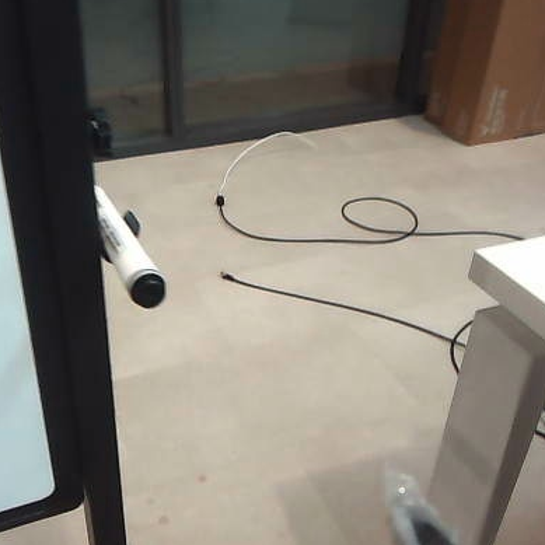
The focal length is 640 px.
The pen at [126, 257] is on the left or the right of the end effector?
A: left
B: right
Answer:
A
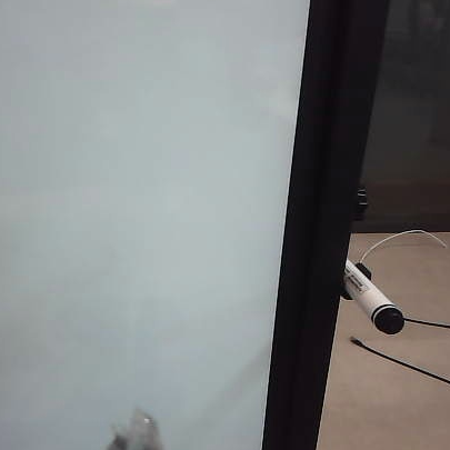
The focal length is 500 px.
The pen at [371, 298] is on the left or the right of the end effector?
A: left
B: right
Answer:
B
